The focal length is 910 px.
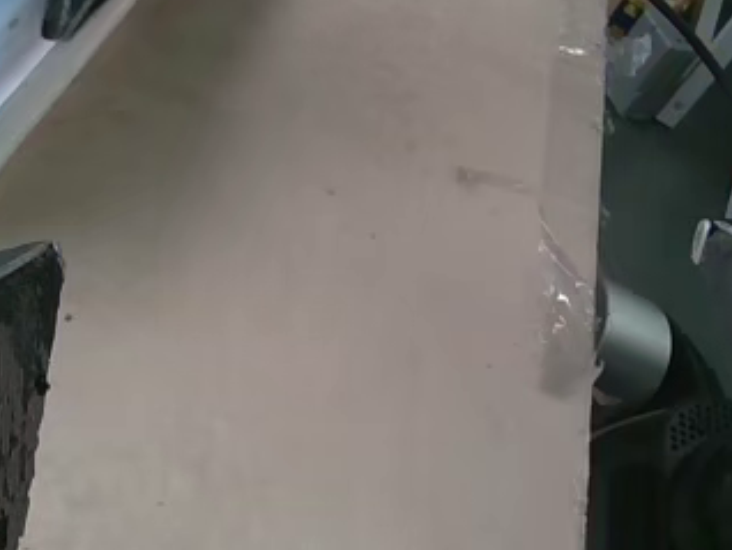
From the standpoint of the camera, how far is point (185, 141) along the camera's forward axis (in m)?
0.259

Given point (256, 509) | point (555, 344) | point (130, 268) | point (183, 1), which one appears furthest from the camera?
point (183, 1)

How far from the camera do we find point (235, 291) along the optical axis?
0.234 meters

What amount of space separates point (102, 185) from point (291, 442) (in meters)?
0.086

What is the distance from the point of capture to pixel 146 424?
202 mm

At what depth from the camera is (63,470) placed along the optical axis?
0.189 meters

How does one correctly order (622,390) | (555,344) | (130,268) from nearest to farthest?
(130,268), (555,344), (622,390)

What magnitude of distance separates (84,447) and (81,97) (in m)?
0.109

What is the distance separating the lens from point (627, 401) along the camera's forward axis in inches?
16.46

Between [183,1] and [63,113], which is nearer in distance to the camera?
[63,113]

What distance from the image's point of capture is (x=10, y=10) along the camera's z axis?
250 mm

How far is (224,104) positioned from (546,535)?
0.153 meters

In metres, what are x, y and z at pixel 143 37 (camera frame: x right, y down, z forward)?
(-0.070, -0.075, 0.279)

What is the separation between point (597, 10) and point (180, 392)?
26.2 cm

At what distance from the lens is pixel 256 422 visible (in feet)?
0.698

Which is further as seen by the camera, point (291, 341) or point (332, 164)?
point (332, 164)

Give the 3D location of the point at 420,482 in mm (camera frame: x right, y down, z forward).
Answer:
(13, 49, 219)

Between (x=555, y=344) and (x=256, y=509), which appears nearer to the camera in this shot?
(x=256, y=509)

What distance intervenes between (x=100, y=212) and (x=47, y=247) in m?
0.144

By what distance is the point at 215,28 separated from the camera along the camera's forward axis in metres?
0.295

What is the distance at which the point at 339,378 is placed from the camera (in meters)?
0.229

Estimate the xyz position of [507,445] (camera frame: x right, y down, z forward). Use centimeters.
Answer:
(3.6, 4.3, 23.6)
